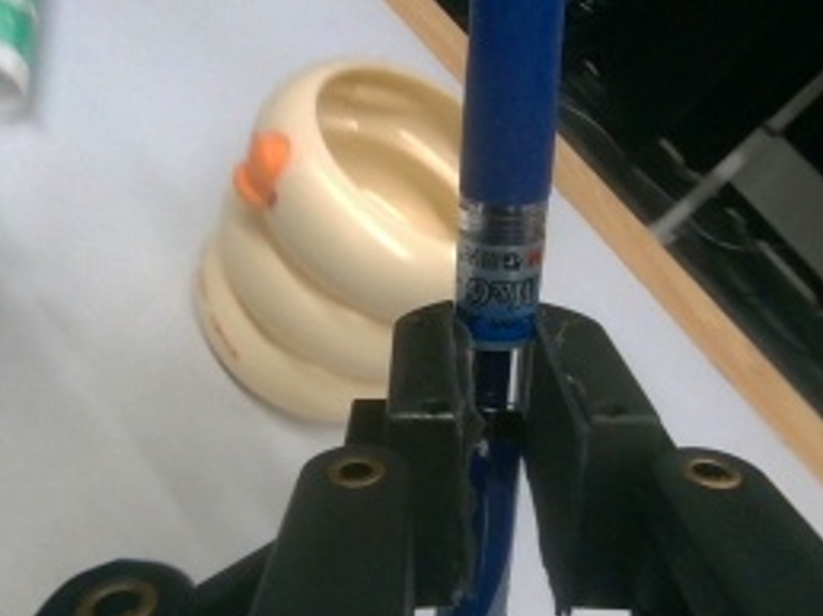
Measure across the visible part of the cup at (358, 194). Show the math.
Real size ≈ 12.7 cm
Endpoints: (272, 406), (409, 72)
Size in the image = sqrt((409 - 272)^2 + (406 - 72)^2) = 361 px
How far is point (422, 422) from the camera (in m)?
0.074
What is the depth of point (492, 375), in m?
0.089
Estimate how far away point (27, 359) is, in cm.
22.2
